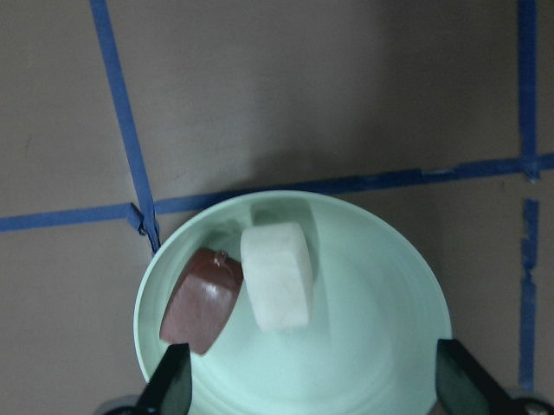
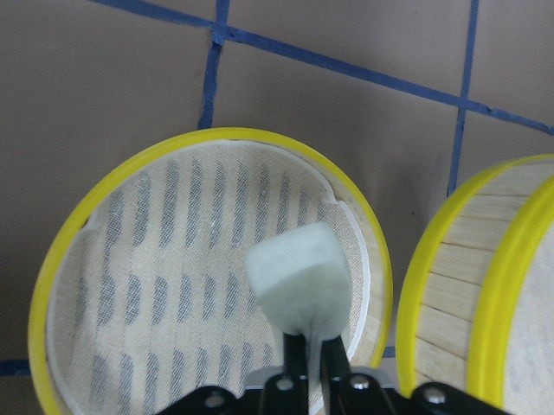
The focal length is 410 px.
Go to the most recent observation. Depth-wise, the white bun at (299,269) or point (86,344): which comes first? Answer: white bun at (299,269)
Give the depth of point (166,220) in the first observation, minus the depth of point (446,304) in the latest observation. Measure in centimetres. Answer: 3.9
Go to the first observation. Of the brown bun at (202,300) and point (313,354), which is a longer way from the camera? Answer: point (313,354)
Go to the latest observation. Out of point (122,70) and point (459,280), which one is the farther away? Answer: point (122,70)
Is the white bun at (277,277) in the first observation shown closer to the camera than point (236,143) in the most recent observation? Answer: Yes
